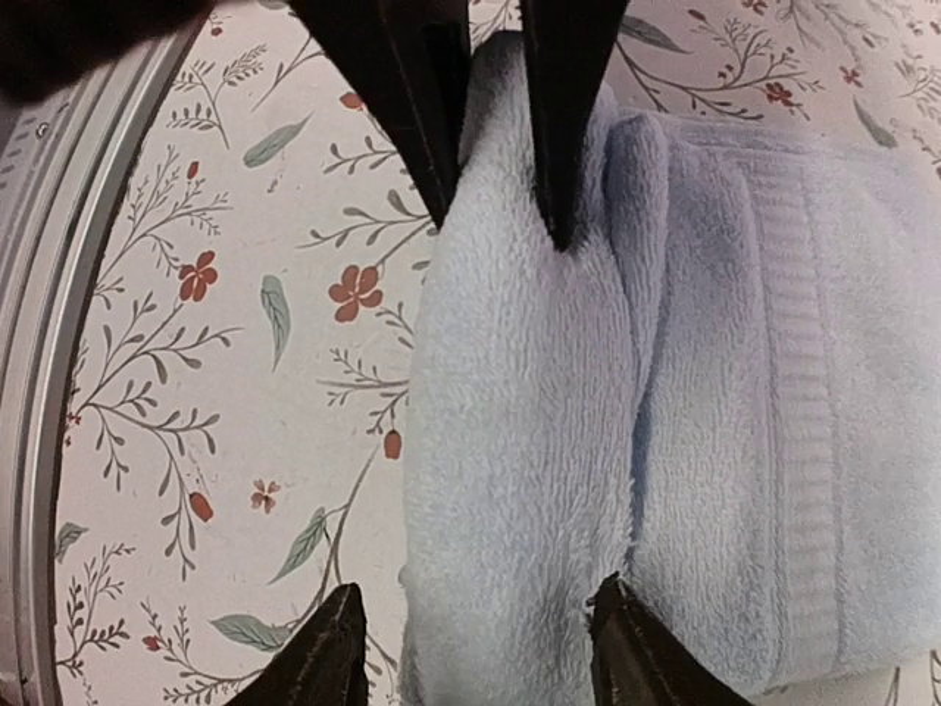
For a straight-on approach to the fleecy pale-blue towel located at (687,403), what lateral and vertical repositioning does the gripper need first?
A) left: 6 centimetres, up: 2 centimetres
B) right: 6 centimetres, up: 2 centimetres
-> B)
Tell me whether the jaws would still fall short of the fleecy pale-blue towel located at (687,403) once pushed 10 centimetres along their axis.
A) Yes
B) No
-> B)
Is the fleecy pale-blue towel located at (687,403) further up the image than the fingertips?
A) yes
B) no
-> A)
